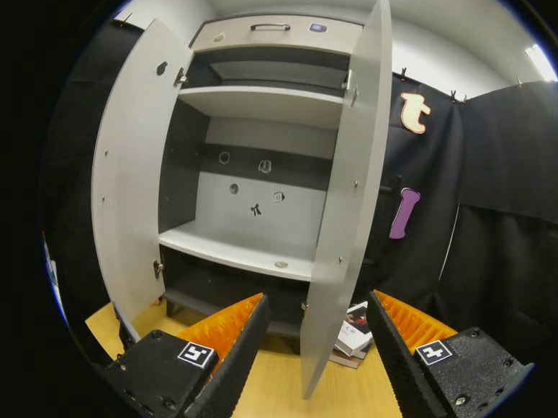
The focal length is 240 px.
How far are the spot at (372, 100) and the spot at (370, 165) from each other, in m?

0.100 meters

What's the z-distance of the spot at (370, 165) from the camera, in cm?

22.6 centimeters

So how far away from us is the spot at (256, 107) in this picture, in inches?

23.2 inches

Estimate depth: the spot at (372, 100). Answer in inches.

9.2 inches

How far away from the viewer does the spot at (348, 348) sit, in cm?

47.3 centimeters

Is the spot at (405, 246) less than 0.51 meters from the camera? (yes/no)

no

